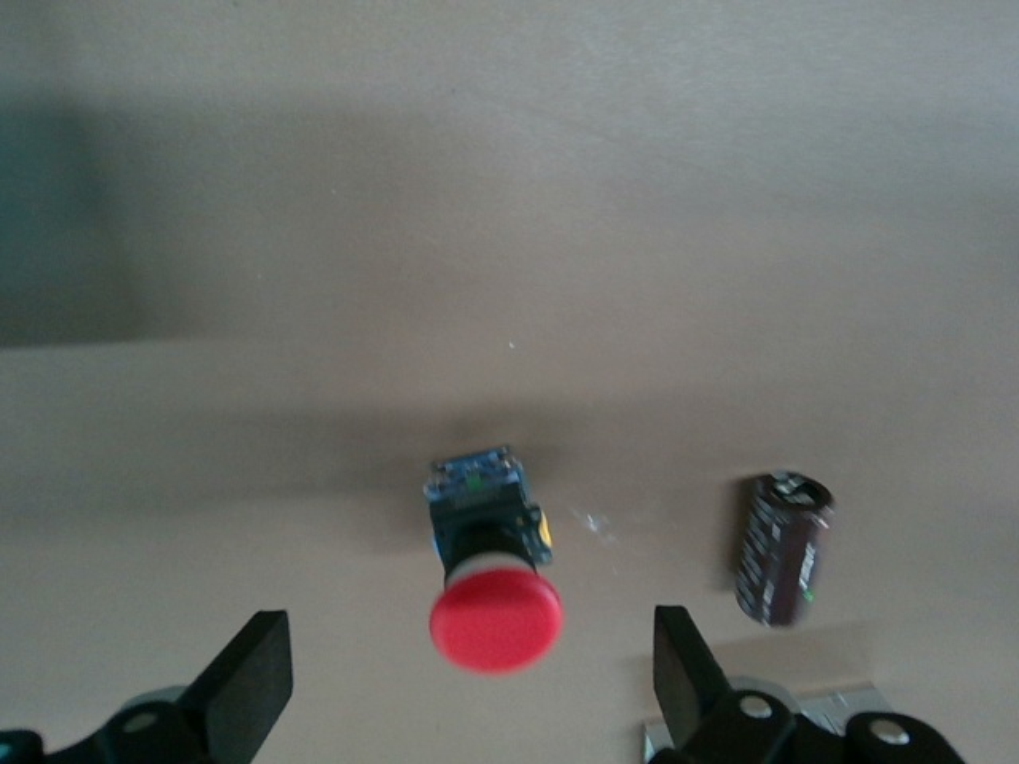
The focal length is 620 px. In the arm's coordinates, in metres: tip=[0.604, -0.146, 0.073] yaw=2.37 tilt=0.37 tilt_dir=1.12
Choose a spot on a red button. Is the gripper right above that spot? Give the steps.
Red button: pixel (497, 619)
Where the gripper would land: (471, 579)
Offset right in the picture: about 0.006 m
Offset up in the picture: about -0.006 m
Picture right, in the arm's axes = (cos(yaw), sin(yaw)) = (cos(2.37), sin(2.37)) = (-0.717, 0.697)
Picture up, in the arm's axes = (-sin(yaw), cos(yaw)) = (-0.697, -0.717)
Move = offset right * picture right + offset up * picture up = 0.006 * (-0.717, 0.697) + (-0.006) * (-0.697, -0.717) = (0.000, 0.008) m
Goal = tip + move = (0.604, -0.146) + (0.000, 0.008) = (0.604, -0.138) m
Distance to move = sqrt(0.000^2 + 0.008^2) = 0.008 m
Lined up (within 0.02 m)? 0.008 < 0.02, so yes
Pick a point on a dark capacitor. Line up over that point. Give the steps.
Dark capacitor: pixel (790, 505)
Where the gripper would land: (471, 579)
Offset right in the picture: about 0.128 m
Offset up in the picture: about -0.020 m (measured in the arm's xy plane; from this camera angle, the point appears above the landing spot)
Picture right, in the arm's axes = (cos(yaw), sin(yaw)) = (cos(2.37), sin(2.37)) = (-0.717, 0.697)
Picture up, in the arm's axes = (-sin(yaw), cos(yaw)) = (-0.697, -0.717)
Move = offset right * picture right + offset up * picture up = 0.128 * (-0.717, 0.697) + (-0.020) * (-0.697, -0.717) = (-0.078, 0.104) m
Goal = tip + move = (0.604, -0.146) + (-0.078, 0.104) = (0.526, -0.042) m
Distance to move = sqrt((-0.078)^2 + 0.104^2) = 0.130 m
Lined up already (within 0.02 m)? 0.130 >= 0.02, so no
